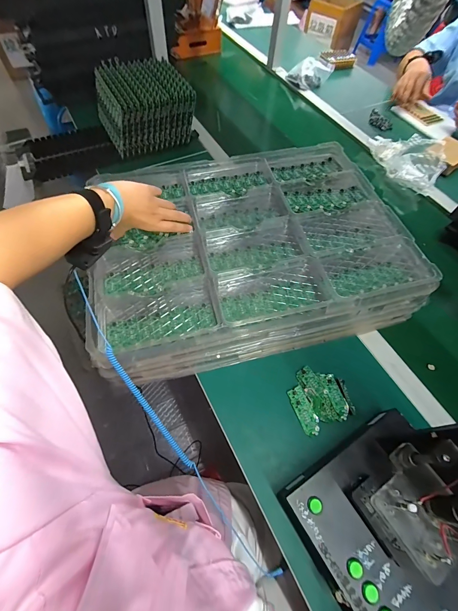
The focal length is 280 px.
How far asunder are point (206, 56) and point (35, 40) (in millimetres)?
632

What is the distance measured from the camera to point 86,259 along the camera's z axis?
366mm

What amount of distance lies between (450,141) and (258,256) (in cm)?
75.9

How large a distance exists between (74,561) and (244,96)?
56.87 inches

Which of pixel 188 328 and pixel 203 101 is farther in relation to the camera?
pixel 203 101

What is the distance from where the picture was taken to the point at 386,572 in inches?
12.40

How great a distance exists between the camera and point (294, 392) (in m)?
0.46

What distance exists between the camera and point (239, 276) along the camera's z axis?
1.540 ft

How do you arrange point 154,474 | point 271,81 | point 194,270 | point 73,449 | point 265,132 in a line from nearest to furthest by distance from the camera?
1. point 73,449
2. point 194,270
3. point 154,474
4. point 271,81
5. point 265,132

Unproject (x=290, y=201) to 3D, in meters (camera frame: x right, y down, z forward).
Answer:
(0.122, -0.209, 0.552)

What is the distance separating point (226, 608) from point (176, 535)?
6.3 centimetres

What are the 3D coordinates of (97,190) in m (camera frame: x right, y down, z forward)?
(-0.170, -0.149, 0.357)

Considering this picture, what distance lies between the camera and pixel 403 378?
0.48 meters

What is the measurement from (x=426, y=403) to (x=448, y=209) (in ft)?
1.65

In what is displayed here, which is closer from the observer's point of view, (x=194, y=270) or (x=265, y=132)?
(x=194, y=270)

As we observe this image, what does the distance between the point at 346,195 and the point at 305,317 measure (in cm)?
30.2

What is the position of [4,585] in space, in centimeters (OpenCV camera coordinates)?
(-10.7, 13.3, 13.1)

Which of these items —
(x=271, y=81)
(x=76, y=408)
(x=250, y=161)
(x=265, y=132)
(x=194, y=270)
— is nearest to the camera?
(x=76, y=408)

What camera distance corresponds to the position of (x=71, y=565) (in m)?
0.16

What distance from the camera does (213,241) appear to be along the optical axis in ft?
1.65

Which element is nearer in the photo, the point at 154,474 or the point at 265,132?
the point at 154,474

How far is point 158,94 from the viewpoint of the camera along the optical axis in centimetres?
65.3

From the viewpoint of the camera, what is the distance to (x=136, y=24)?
81.0cm
